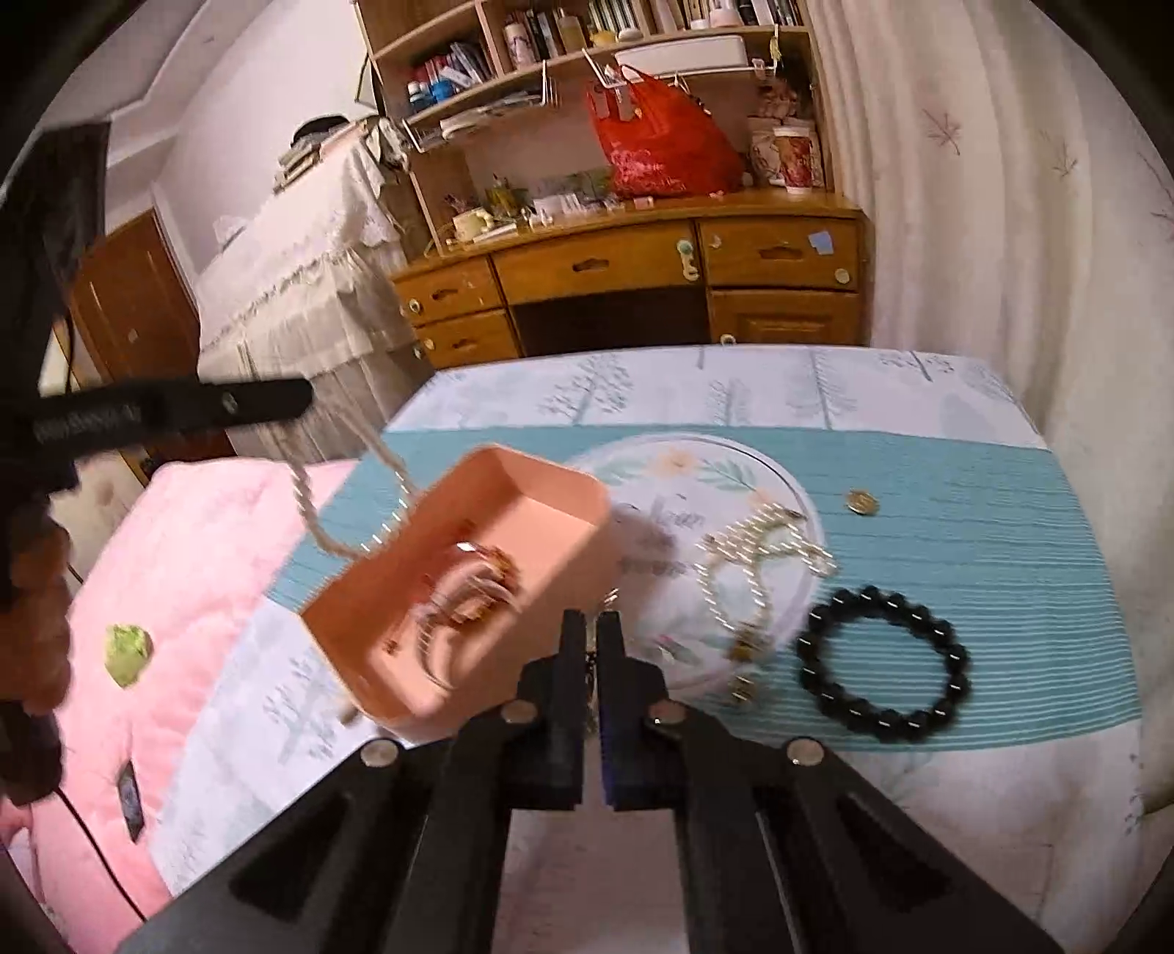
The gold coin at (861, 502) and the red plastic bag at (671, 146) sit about 93 centimetres from each other.
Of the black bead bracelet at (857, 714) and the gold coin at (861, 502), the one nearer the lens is the black bead bracelet.
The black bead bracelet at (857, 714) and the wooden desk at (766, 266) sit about 88 centimetres from each other.
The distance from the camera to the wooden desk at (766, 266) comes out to 77 centimetres.
